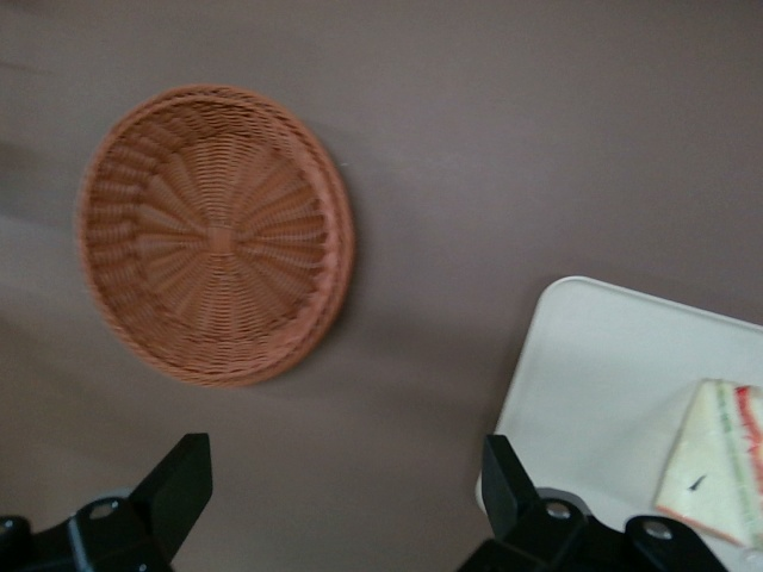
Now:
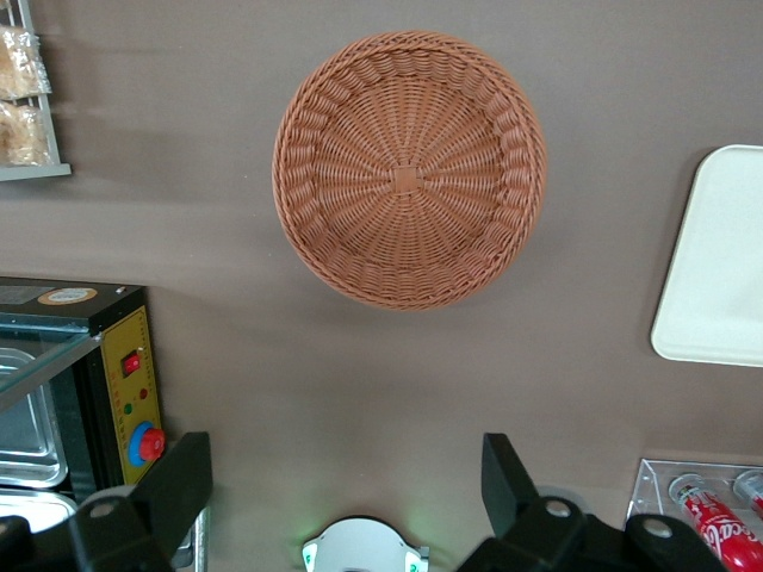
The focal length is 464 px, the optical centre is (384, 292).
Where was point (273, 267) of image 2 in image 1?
[86, 306]
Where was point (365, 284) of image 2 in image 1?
[156, 343]
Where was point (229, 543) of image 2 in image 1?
out of view
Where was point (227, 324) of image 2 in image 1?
[28, 357]
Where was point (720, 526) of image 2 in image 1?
out of view
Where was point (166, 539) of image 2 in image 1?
on the gripper
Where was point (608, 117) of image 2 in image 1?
[448, 217]
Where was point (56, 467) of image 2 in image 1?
out of view
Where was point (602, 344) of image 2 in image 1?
[424, 478]
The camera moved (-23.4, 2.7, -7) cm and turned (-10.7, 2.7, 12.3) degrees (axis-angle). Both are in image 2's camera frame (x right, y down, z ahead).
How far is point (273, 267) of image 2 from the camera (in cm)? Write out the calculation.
Same point in image 1: (86, 306)
Lens distortion: small
Corrected for the turn = (86, 306) rotated by (10.7, -2.7, -12.3) degrees = (55, 287)
Shift in x = 55 − 273 = -218 px
Pixels from centre = 55 − 384 = -329 px
Depth = (focal length × move right − pixels from centre × move ahead) ÷ shift = (464 × (-23.4) − (-329) × (-7)) ÷ (-218) = (-10857.6 − 2303) ÷ (-218) = -13160.6 ÷ (-218) = 60.4 cm
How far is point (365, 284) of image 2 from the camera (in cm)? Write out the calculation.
Same point in image 1: (156, 343)
Lens distortion: small
Corrected for the turn = (156, 343) rotated by (10.7, -2.7, -12.3) degrees = (139, 307)
Shift in x = 139 − 365 = -226 px
Pixels from centre = 139 − 384 = -245 px
Depth = (focal length × move right − pixels from centre × move ahead) ÷ shift = (464 × (-23.4) − (-245) × (-7)) ÷ (-226) = (-10857.6 − 1715) ÷ (-226) = -12572.6 ÷ (-226) = 55.6 cm
